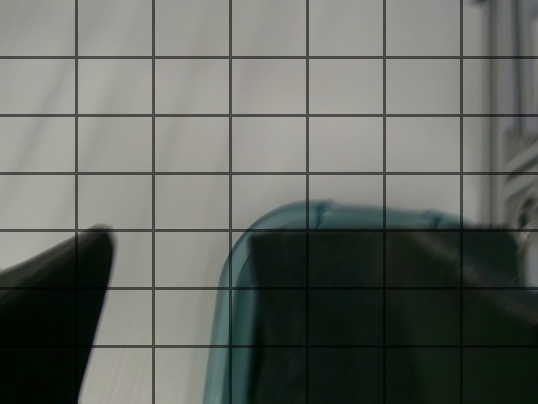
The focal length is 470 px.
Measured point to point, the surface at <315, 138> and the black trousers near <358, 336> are 23 cm apart.
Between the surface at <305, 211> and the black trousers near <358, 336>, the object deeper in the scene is the surface at <305, 211>.
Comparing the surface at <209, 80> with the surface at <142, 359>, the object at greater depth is the surface at <209, 80>.
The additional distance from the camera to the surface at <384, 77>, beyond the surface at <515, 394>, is 45 cm.
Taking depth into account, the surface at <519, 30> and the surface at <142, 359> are 53 cm apart.
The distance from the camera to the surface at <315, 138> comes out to 50 cm.
